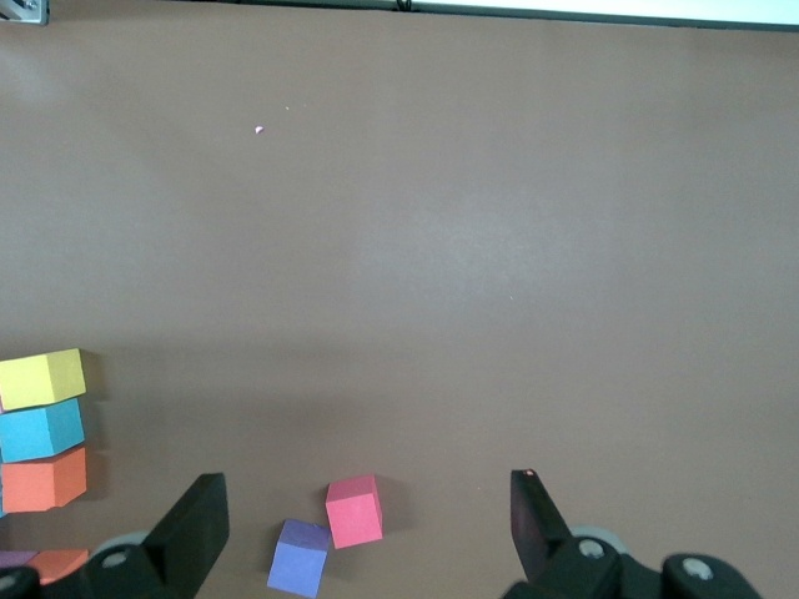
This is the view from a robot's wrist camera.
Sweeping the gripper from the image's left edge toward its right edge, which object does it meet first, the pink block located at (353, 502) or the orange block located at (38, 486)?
the orange block
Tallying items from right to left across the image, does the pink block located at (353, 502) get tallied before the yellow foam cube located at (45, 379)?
yes
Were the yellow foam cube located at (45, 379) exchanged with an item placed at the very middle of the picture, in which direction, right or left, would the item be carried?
left
